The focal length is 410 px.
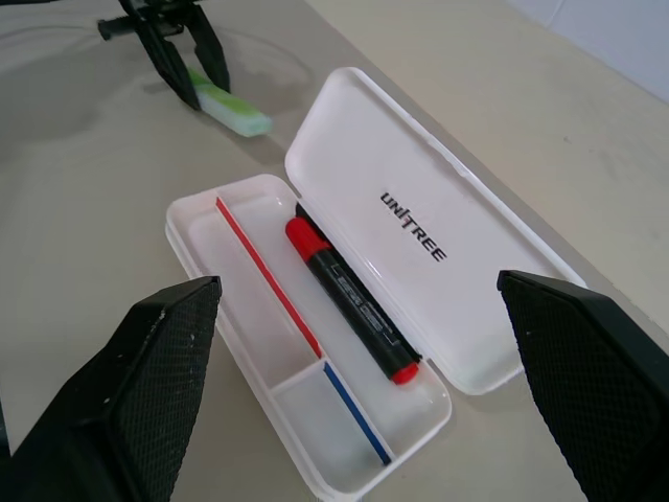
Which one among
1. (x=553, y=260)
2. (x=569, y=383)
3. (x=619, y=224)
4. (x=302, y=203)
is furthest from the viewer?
(x=619, y=224)

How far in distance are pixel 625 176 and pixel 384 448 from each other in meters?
0.45

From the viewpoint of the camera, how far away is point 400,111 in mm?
245

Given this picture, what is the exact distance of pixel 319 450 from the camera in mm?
210

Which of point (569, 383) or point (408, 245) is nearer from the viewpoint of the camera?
point (569, 383)

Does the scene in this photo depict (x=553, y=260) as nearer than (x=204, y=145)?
Yes

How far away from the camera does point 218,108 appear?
33.8 centimetres

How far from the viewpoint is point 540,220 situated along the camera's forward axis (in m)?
0.39

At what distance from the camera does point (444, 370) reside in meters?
0.25

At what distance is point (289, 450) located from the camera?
208 millimetres

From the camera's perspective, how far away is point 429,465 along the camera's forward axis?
8.63 inches

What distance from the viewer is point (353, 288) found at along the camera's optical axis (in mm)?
267

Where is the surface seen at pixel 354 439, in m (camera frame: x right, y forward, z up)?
(0.014, 0.217, -0.100)

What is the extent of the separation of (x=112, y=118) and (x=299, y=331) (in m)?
0.24

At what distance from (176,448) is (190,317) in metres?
0.02

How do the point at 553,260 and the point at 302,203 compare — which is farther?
the point at 302,203

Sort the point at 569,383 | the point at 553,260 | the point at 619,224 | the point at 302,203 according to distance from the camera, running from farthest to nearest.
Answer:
the point at 619,224 > the point at 302,203 > the point at 553,260 > the point at 569,383

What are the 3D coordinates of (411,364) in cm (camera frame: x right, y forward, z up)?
(4.8, 24.1, -6.7)

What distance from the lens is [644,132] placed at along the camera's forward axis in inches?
21.29

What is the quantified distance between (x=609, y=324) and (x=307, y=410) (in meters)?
0.18

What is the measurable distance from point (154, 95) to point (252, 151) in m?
0.10

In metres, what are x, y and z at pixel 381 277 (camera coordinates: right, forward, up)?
(0.035, 0.281, -0.019)

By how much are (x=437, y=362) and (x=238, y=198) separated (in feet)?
0.58
